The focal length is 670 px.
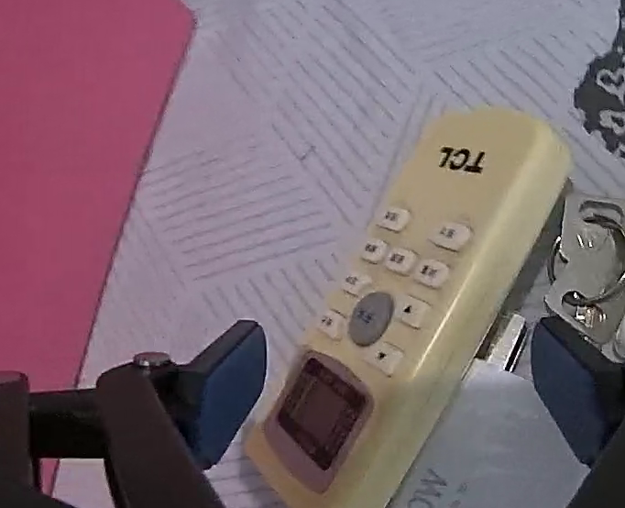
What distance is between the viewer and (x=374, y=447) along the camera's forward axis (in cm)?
15.8

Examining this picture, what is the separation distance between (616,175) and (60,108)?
176 mm

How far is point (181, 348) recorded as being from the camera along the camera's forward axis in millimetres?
228

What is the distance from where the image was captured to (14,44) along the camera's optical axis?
0.615ft

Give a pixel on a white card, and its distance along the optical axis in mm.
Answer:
(494, 451), 158 mm

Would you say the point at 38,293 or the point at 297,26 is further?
the point at 297,26

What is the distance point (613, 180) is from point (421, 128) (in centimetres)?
6.3

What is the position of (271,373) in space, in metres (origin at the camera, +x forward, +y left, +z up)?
(0.213, 0.013, -0.037)

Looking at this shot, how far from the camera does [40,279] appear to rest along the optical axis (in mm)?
218

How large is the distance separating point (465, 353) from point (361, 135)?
91 mm

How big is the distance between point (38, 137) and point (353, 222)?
105mm

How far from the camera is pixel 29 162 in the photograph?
204 mm

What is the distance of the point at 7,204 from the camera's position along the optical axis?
0.654ft

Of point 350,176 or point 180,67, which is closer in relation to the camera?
point 350,176

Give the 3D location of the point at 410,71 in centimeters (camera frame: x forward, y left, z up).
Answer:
(22.2, -3.2, 6.1)

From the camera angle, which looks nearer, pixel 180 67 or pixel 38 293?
pixel 38 293

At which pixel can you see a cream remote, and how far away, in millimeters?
(429, 268), 171 millimeters

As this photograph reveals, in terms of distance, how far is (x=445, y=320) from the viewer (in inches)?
6.26

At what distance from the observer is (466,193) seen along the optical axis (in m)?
0.173
